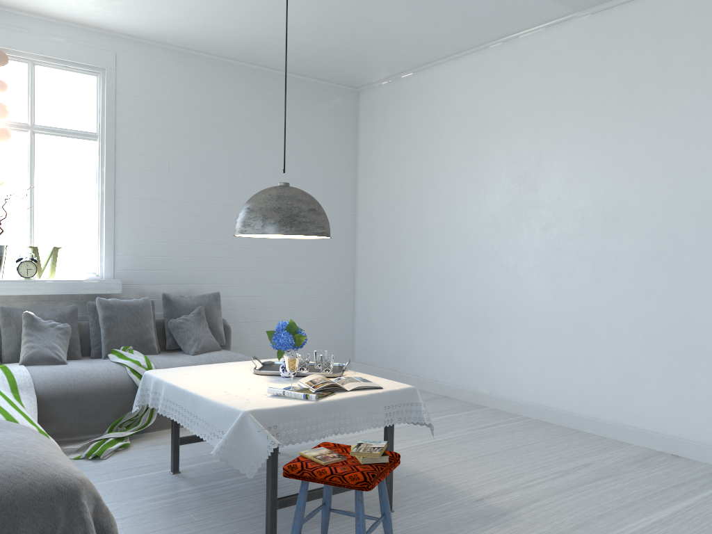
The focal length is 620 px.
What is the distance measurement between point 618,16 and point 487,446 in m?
3.72

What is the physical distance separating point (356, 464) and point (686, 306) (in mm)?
3284

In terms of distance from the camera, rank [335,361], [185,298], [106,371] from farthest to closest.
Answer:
1. [335,361]
2. [185,298]
3. [106,371]

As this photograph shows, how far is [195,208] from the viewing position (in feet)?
22.1

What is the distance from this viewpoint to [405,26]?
19.1 feet

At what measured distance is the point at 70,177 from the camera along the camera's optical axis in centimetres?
602

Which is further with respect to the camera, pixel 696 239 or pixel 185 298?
pixel 185 298

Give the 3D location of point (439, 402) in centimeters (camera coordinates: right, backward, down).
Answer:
(87, -638, 129)

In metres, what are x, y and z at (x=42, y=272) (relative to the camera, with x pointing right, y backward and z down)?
(-2.92, -5.73, -0.05)

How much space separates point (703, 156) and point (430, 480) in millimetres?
3136

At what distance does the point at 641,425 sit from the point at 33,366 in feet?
16.3

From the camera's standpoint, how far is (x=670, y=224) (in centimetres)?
481

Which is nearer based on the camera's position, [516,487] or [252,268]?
[516,487]

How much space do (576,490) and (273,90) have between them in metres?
5.42

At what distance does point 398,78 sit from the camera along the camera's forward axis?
7367 millimetres

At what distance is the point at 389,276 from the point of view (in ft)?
24.6

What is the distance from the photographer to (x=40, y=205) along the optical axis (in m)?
5.87

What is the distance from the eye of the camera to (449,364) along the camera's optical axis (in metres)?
6.71

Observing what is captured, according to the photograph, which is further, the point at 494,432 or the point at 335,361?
the point at 335,361

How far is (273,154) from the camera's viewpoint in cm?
730

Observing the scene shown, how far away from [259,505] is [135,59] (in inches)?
187

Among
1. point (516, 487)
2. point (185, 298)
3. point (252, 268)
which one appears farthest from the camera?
point (252, 268)

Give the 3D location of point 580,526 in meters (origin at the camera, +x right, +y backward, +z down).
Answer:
(1.24, -3.42, 1.38)
